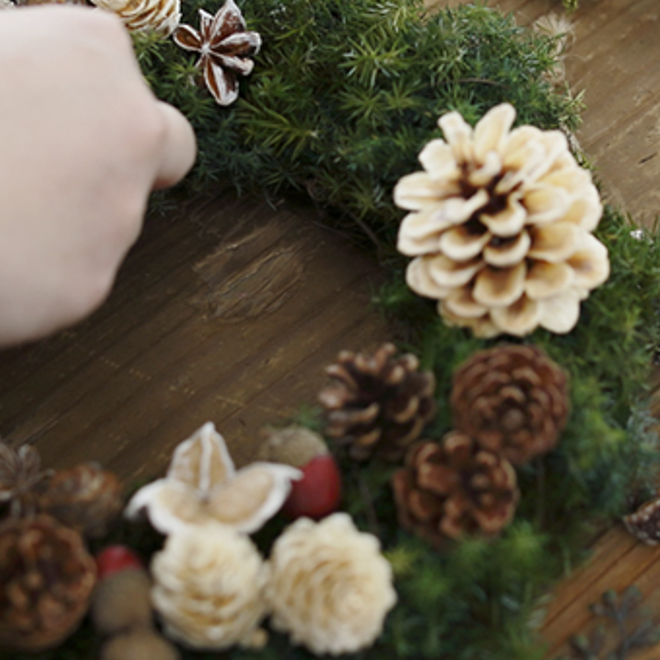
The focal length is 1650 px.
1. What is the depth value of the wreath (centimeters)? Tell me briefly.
Estimated at 43.2 cm.
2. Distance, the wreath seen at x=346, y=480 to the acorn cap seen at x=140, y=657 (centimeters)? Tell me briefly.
Looks like 7.5 cm.
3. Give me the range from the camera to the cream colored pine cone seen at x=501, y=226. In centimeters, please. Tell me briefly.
Close to 42.8 cm.
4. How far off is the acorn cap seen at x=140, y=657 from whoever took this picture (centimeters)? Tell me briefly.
Close to 39.7 cm.
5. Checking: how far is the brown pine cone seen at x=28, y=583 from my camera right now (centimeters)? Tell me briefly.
Maybe 39.2 cm.
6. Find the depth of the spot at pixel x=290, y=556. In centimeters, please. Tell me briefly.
About 40.4 cm from the camera.
